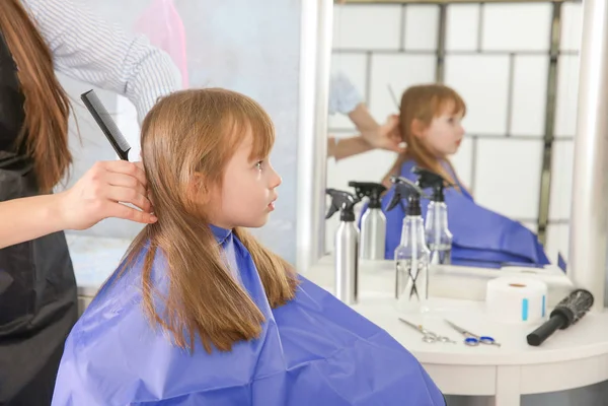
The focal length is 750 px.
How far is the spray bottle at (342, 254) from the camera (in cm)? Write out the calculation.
Edge pixels: (342, 190), (342, 302)
Actual span parallel to the image plane ≈ 26.0 cm
Span in pixels = 302 − 190 = 112 px
Distance = focal length × actual span ÷ span in pixels = 750 × 26.0 ÷ 112 = 174.1 cm
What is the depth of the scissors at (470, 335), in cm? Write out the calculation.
Edge pixels: (447, 323), (499, 344)
Actual span parallel to the image plane ≈ 11.5 cm
Span in pixels = √((499 − 447)² + (344 − 323)²) = 56 px
Distance = focal length × actual span ÷ span in pixels = 750 × 11.5 ÷ 56 = 154.0 cm
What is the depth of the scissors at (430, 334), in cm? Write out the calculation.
Edge pixels: (398, 318), (455, 343)
Actual span parallel to the image plane ≈ 12.7 cm
Span in pixels = √((455 − 398)² + (343 − 318)²) = 62 px
Distance = focal length × actual span ÷ span in pixels = 750 × 12.7 ÷ 62 = 153.6 cm
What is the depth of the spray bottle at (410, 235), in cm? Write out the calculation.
Edge pixels: (403, 177), (416, 310)
Actual span parallel to the image plane ≈ 31.2 cm
Span in pixels = √((416 − 403)² + (310 − 177)²) = 134 px
Distance = focal length × actual span ÷ span in pixels = 750 × 31.2 ÷ 134 = 174.6 cm
